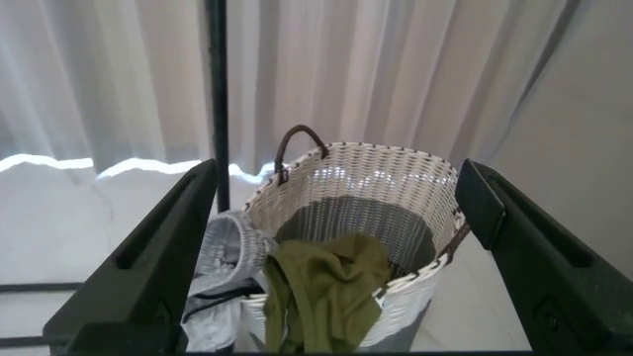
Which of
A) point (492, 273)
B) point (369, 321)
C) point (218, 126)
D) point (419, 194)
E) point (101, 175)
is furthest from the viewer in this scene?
point (101, 175)

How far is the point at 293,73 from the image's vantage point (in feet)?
3.79

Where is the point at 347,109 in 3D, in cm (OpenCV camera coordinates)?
(12.8, -27.0, 125.5)

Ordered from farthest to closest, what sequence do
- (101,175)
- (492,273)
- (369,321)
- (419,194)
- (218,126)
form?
(101,175), (492,273), (419,194), (218,126), (369,321)

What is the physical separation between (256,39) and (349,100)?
40.3 centimetres

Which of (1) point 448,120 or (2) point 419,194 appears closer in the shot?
(2) point 419,194

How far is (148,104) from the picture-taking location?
3.825 ft

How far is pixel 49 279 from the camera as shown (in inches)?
33.34

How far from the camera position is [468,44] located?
45.37 inches

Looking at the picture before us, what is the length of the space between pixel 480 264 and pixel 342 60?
2.754 ft

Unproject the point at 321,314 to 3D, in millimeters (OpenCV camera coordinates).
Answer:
(7, 141, 331)

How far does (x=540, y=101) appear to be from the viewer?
1.02m

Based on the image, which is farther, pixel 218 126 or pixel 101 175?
pixel 101 175

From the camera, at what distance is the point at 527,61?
1.21 m

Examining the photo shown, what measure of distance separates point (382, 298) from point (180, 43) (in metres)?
1.05

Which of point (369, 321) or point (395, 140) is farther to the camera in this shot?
point (395, 140)

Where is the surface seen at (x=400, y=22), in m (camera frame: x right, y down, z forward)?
(0.289, -0.529, 1.084)

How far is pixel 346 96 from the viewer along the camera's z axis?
1.23 m

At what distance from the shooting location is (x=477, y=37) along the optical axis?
1140 mm

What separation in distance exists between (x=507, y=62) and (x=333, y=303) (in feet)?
4.16

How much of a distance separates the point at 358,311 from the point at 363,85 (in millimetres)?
979

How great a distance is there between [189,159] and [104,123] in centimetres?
32.4

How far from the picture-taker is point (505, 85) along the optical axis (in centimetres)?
125.8
